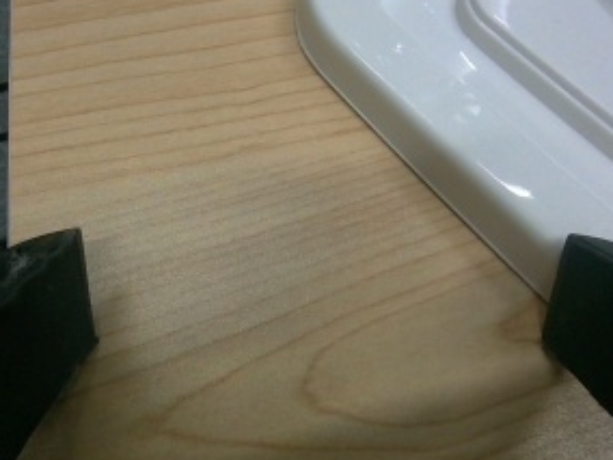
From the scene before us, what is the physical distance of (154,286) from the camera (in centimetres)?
10.0

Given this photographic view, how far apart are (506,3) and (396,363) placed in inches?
4.05

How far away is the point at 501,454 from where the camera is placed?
0.298 feet

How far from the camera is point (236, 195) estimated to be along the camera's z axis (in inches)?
4.37

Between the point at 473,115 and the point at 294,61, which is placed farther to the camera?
the point at 294,61

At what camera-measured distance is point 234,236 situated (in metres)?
0.107

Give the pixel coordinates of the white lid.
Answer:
(508,113)

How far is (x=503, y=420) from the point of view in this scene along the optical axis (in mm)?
94

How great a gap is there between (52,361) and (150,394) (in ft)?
0.086

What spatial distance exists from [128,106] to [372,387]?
3.59 inches

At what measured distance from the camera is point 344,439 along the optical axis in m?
0.090

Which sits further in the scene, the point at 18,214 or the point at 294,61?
the point at 294,61

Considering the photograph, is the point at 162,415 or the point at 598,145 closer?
the point at 162,415

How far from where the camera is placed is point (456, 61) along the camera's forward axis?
0.126 metres

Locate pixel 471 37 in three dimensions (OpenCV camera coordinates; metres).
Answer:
(0.044, -0.052, 0.129)

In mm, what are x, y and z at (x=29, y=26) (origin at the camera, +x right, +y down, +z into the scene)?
(-80, -59, 130)

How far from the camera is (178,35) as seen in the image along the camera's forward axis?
5.18 inches

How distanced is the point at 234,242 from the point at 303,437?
43 millimetres
